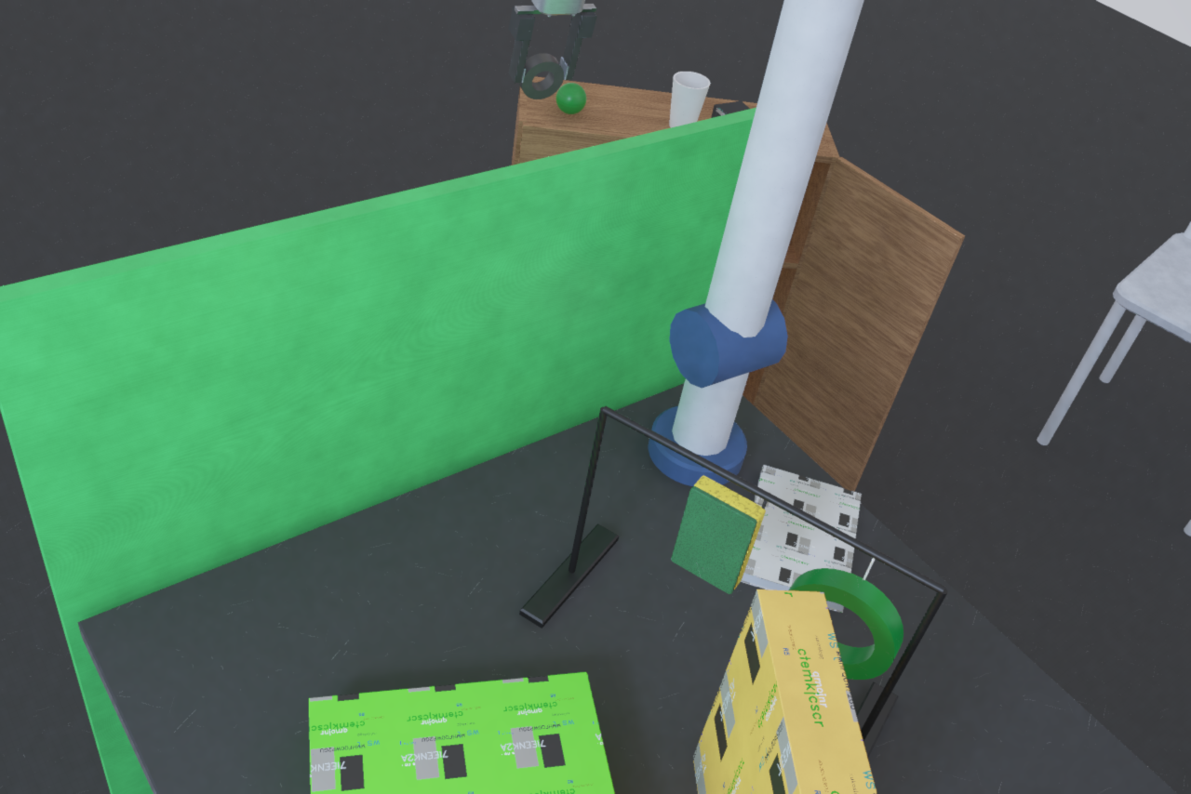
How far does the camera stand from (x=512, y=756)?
1024 mm

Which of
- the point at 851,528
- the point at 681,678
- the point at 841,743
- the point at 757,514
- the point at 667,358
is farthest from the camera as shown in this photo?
the point at 667,358

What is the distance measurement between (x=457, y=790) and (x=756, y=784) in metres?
0.270

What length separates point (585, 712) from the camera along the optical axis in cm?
106.9

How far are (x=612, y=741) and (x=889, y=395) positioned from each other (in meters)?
1.267

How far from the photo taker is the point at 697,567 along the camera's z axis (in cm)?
110.4

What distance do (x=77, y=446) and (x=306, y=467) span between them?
0.258m

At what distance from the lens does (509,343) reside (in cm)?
130.1

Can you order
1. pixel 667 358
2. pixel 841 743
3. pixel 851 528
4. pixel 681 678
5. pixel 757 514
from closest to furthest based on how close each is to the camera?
pixel 841 743, pixel 757 514, pixel 681 678, pixel 851 528, pixel 667 358

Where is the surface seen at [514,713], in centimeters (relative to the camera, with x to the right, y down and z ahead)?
(-7.7, 30.0, 105.7)

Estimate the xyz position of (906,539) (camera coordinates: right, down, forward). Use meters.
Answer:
(0.679, 0.312, 2.434)

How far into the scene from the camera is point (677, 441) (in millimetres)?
1401

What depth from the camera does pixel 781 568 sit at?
1.296 metres

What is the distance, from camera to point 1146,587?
7.975 ft

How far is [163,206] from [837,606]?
231.9cm

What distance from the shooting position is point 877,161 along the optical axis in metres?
3.720

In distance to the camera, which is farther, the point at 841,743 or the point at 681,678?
the point at 681,678

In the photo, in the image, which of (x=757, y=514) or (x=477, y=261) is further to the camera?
(x=477, y=261)

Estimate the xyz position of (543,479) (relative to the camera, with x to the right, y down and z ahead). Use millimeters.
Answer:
(-63, 101, 1371)

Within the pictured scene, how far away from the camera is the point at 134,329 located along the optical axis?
980 mm

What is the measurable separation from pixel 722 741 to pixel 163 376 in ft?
2.010

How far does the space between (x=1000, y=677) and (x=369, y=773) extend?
0.701 metres
